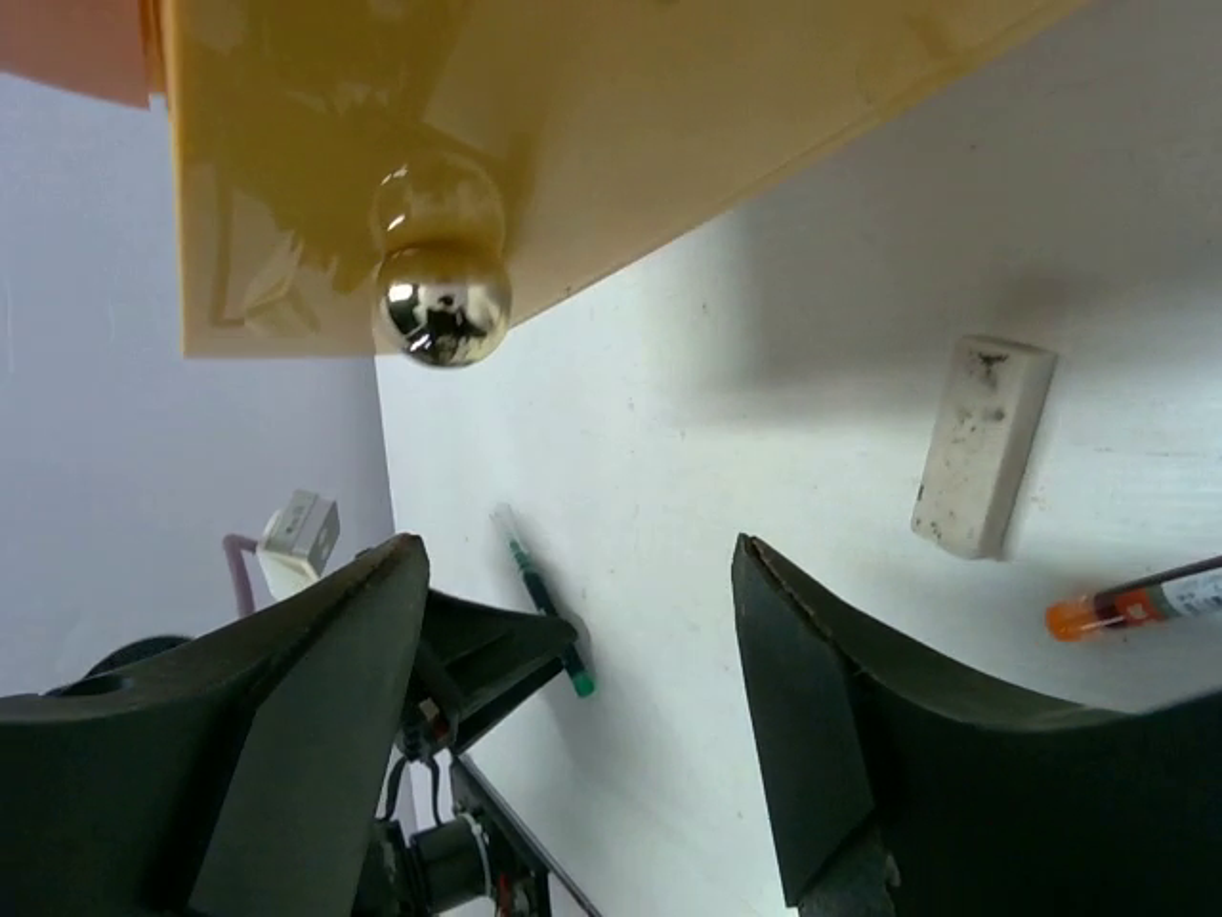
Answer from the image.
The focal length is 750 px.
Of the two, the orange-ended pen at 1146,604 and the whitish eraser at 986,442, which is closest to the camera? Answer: The closer one is the orange-ended pen.
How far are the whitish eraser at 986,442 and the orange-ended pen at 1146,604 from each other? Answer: Roughly 4.8 cm.
